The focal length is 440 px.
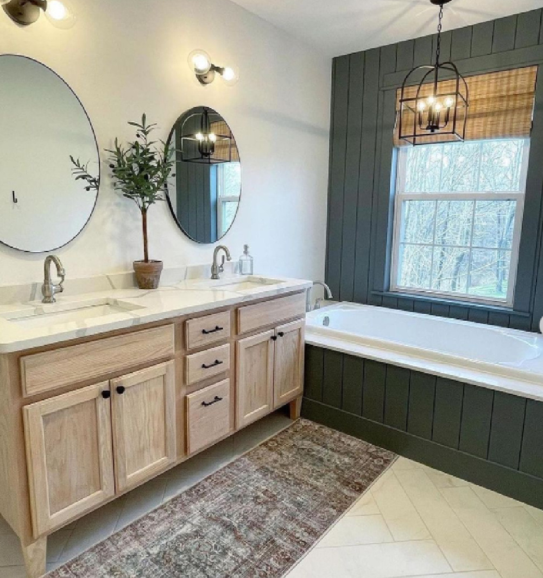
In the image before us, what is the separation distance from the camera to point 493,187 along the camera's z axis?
3.00 m

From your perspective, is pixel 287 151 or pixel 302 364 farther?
pixel 287 151

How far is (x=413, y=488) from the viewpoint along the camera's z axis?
2.06 meters

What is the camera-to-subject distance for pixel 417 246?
338cm

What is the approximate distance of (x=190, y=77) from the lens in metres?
2.45

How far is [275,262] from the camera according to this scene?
322 centimetres

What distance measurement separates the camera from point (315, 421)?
106 inches

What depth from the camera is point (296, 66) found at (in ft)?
10.3

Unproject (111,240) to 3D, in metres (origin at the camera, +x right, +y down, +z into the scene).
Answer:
(-0.80, -0.24, 2.18)

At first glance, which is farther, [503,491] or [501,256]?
[501,256]

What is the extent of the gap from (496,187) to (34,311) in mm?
2896

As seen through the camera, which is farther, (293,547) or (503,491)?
(503,491)

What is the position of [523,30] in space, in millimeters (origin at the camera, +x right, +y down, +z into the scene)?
(1553, -1596, 2686)

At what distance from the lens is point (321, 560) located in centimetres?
162

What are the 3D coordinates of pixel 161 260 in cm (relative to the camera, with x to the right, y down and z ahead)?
(-62, -16, 244)

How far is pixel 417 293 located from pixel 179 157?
6.74 feet

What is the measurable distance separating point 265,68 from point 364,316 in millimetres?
1895

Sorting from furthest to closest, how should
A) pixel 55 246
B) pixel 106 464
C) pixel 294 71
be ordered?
pixel 294 71 → pixel 55 246 → pixel 106 464

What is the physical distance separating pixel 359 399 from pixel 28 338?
5.78 ft

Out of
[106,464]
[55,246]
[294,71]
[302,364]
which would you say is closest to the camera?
[106,464]

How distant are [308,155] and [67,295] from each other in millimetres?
2133

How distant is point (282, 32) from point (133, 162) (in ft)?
5.28

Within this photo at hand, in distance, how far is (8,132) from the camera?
178 centimetres
